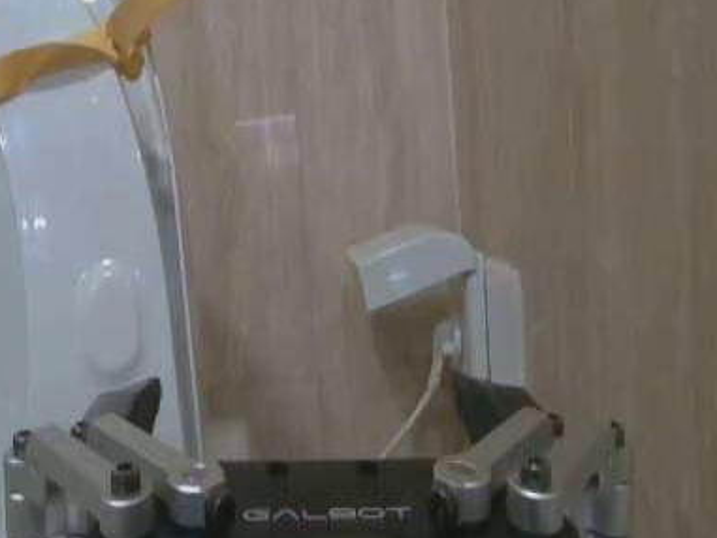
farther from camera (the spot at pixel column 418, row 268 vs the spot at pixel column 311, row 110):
spot at pixel column 311, row 110
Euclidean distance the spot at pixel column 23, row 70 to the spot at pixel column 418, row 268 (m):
0.378
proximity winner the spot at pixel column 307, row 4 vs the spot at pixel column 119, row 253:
spot at pixel column 119, row 253
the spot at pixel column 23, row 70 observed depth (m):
0.327
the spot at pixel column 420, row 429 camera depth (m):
0.696
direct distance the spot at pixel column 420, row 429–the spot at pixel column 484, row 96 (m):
0.281
